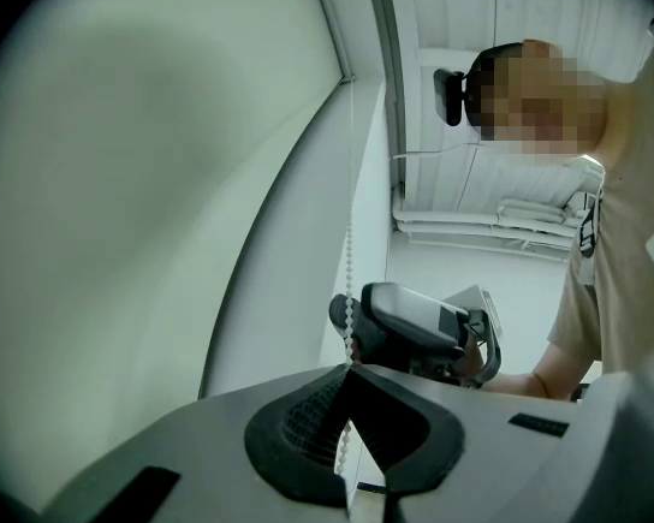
1. From where the camera stands, is the point at (344, 174) or the point at (397, 242) closer?
point at (344, 174)
2. Which one is more in the foreground, the point at (406, 155) or the point at (426, 279)?
point at (406, 155)
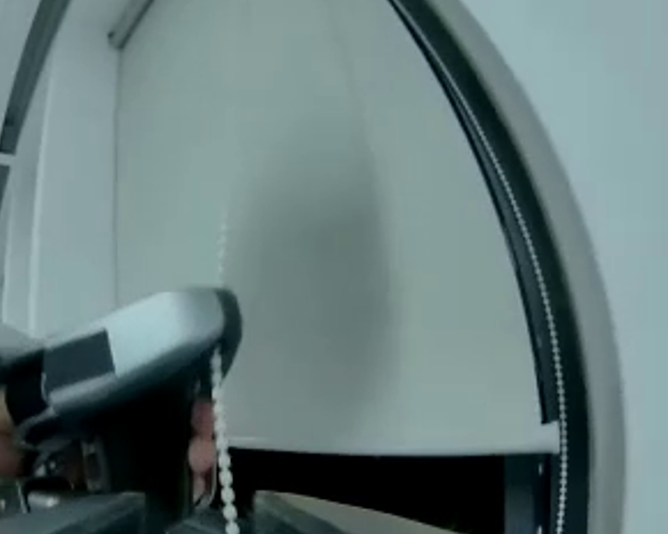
3. From where the camera stands, is the point at (56, 24) or the point at (14, 173) closer?
point at (56, 24)
4. Which one is more in the foreground, the point at (21, 263) or the point at (95, 31)?
point at (95, 31)
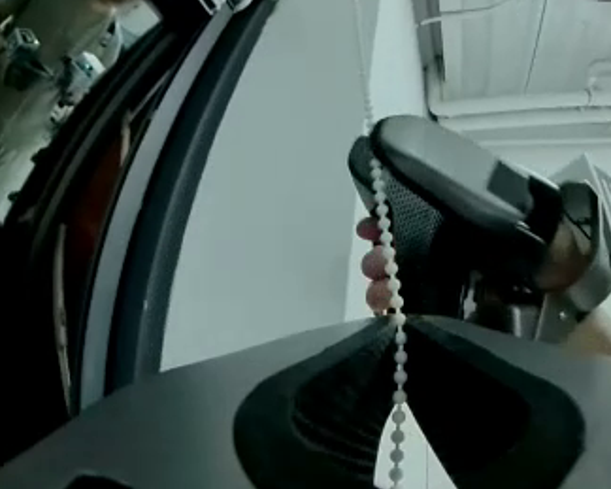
5. From where the camera stands, is the point at (317, 168) or the point at (579, 127) closer?
point at (317, 168)
6. Which one is more in the foreground, the point at (159, 329) or the point at (451, 123)?
point at (159, 329)
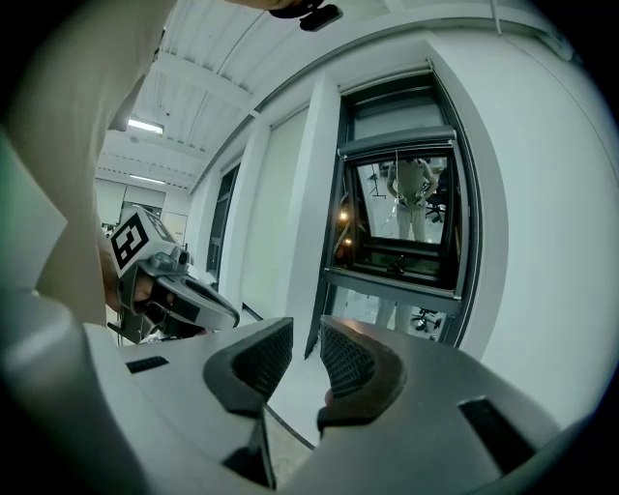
7. From where the camera stands, is the point at (369, 253) or the point at (309, 293) closer?
point at (309, 293)
8. Which one is more in the foreground, the point at (182, 279) or the point at (276, 177)?
point at (182, 279)
